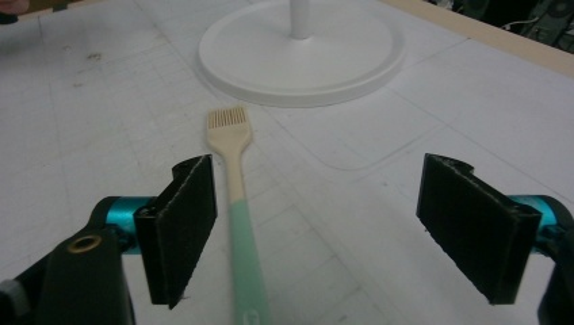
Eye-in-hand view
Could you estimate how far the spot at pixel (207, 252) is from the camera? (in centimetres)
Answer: 16.1 centimetres, roughly.
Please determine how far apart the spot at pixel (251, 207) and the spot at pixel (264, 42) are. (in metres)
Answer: 0.190 metres or so.
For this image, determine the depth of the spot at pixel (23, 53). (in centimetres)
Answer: Roughly 33.8 centimetres from the viewpoint.
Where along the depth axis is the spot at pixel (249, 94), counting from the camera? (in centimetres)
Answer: 24.5 centimetres from the camera.
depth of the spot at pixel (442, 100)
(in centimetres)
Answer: Depth: 23.6 centimetres.
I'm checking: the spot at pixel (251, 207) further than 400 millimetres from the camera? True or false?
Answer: false
